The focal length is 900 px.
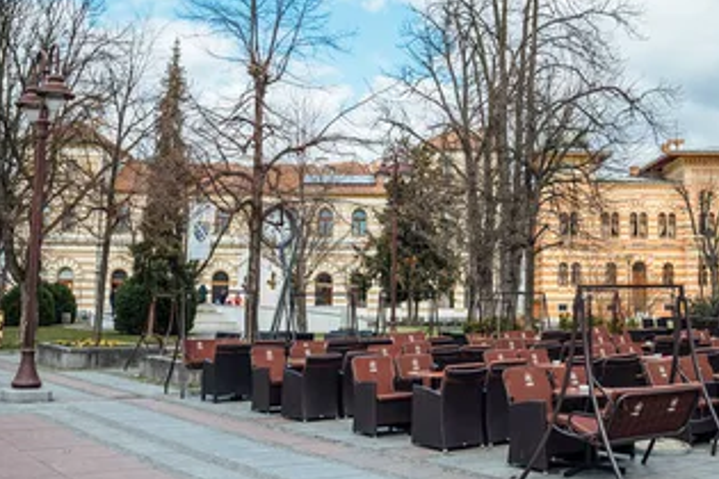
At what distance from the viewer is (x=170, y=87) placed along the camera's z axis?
3511 centimetres

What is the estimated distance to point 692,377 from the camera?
11.4 meters

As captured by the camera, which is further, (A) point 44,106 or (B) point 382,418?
(A) point 44,106

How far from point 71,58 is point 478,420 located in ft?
87.2

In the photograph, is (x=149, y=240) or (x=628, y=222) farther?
(x=628, y=222)

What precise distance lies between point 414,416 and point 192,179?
14.5m

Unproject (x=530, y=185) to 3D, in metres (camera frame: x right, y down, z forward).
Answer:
(5.33, -1.66, 27.58)

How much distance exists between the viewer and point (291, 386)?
1402cm

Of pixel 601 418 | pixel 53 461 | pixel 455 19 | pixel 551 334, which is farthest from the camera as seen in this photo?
pixel 455 19

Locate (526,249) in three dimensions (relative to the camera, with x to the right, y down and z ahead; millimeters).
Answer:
(5262, 325, 28073)

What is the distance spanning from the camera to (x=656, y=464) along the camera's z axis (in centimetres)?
949

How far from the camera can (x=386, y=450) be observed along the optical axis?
36.1ft

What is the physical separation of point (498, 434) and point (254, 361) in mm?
5280

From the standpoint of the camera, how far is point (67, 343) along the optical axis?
28.2 meters

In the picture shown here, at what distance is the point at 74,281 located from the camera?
73.8 metres

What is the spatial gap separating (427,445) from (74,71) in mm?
25725

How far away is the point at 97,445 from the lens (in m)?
11.3

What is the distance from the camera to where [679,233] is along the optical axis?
7423cm

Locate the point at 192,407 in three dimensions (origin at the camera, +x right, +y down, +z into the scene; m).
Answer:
(-2.76, 2.80, 15.73)

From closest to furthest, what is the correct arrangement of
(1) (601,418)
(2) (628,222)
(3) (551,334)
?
(1) (601,418) → (3) (551,334) → (2) (628,222)

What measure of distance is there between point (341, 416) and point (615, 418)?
6819mm

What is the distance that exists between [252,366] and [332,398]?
216 cm
